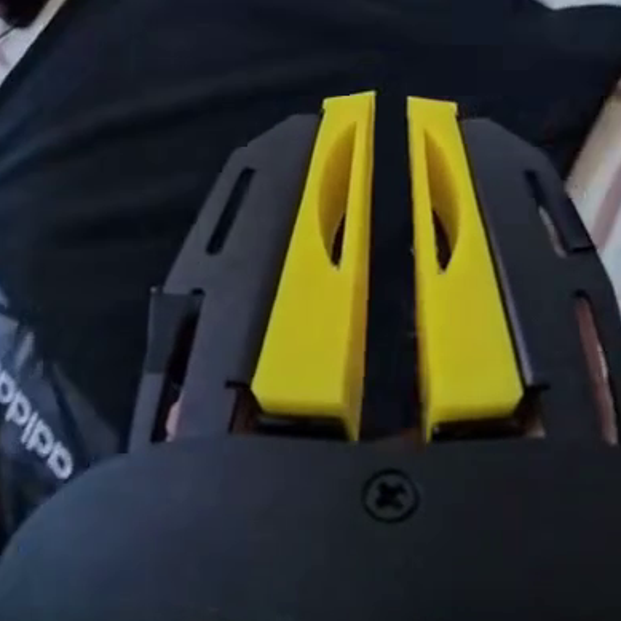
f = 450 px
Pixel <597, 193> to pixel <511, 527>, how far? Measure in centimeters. 23.7
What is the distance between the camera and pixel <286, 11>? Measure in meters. 0.296
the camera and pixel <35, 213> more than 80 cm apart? No.
